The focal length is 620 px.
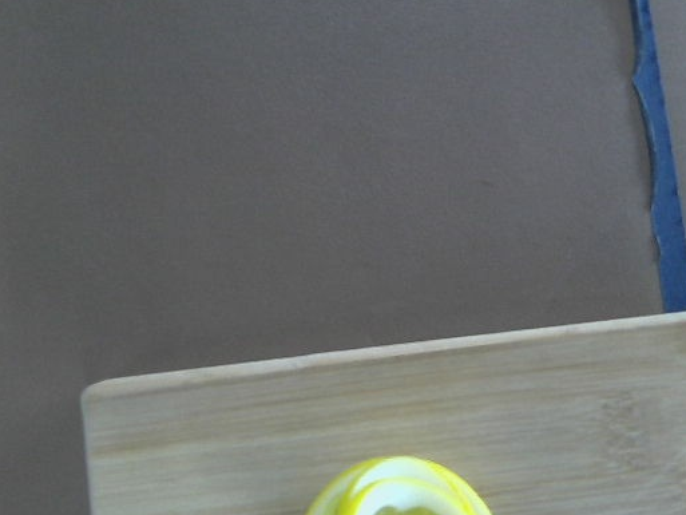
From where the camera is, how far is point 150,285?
0.20 metres

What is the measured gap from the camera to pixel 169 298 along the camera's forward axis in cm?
20.2

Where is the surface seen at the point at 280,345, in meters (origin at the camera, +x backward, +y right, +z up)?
(-0.200, -0.020, -0.028)

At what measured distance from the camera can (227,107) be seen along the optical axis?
0.671ft

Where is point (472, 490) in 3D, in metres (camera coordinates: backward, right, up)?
(-0.168, 0.036, -0.064)

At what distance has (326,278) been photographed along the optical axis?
201mm

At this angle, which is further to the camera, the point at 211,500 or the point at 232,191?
the point at 232,191

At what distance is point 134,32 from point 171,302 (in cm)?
9.0

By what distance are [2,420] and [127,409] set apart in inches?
1.94

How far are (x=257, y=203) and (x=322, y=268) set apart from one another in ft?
0.10

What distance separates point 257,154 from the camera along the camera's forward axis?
0.668 ft

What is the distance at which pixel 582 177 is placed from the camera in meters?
0.20

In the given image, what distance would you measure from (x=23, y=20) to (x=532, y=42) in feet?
0.55

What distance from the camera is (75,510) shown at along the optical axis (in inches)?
7.85

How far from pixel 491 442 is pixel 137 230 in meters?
0.13

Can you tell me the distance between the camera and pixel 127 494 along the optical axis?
18.3 cm

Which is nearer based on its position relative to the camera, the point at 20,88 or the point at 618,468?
the point at 618,468

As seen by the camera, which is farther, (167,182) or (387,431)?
(167,182)

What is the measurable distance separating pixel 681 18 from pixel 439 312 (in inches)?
5.00

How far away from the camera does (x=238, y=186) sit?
20.3 centimetres

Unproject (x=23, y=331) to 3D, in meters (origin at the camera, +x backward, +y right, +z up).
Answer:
(-0.203, -0.103, -0.024)
